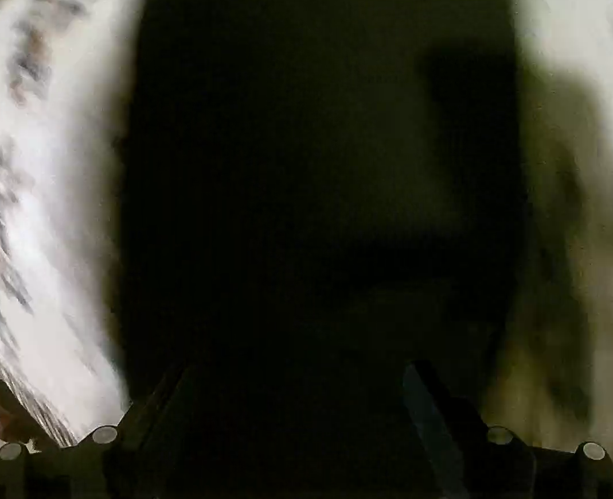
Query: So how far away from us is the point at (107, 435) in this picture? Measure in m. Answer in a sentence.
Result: The range from the camera to the point at (107, 435) is 0.068 m.
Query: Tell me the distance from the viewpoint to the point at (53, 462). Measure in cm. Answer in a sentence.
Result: Relative to the camera, the point at (53, 462) sits at a depth of 5.8 cm.
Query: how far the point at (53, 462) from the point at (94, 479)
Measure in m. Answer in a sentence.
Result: Between the point at (53, 462) and the point at (94, 479), the distance is 0.018 m.
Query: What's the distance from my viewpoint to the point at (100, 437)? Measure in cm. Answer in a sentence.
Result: In this image, the depth of the point at (100, 437) is roughly 6.7 cm.
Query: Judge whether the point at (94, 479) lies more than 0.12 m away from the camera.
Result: no
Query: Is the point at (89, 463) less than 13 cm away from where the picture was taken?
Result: yes
